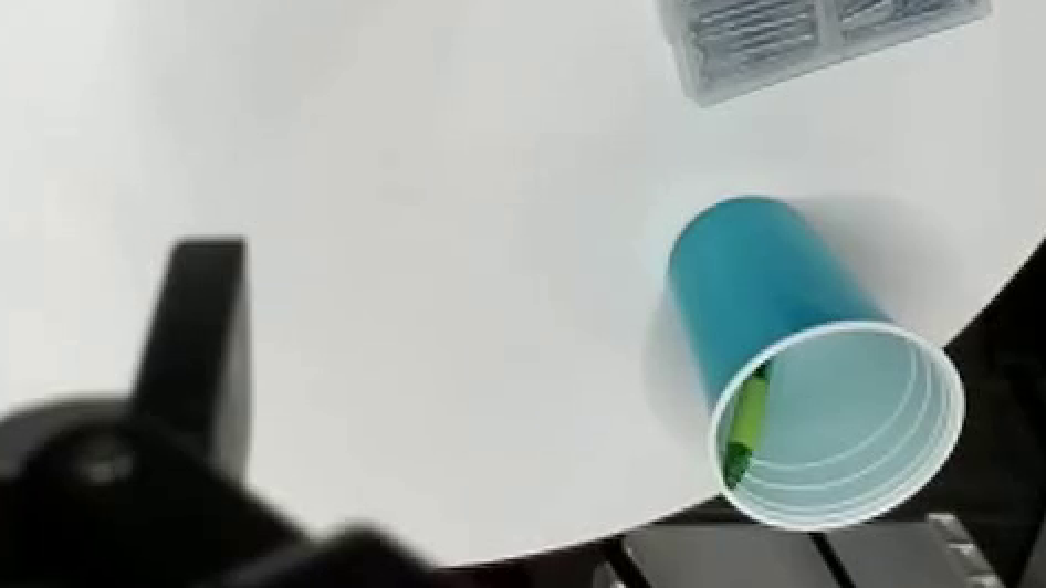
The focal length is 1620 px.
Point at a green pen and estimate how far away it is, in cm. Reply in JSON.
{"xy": [750, 394], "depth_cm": 61.9}
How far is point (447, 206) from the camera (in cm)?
66.9
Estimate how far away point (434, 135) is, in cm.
65.2
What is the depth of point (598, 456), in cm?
74.0
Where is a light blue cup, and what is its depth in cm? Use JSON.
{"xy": [859, 438], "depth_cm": 63.5}
